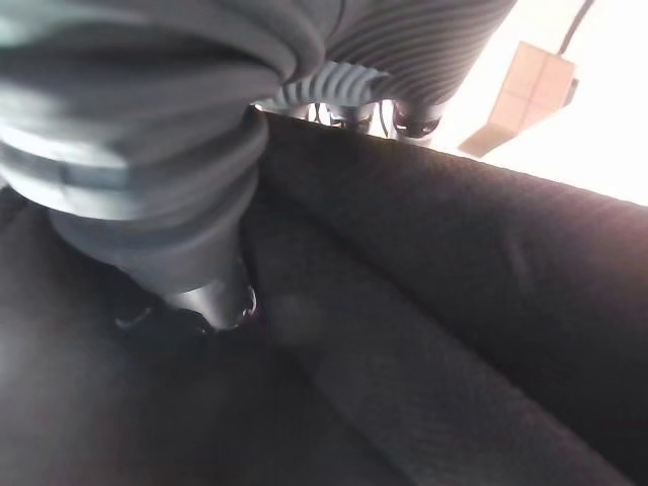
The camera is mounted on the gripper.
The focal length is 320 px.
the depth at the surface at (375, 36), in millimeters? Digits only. 58
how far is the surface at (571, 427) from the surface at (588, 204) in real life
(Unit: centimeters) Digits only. 4.0
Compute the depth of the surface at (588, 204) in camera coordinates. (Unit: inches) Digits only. 2.4
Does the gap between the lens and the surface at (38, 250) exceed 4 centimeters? yes
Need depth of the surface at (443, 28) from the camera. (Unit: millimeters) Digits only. 57
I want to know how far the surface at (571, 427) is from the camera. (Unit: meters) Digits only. 0.051
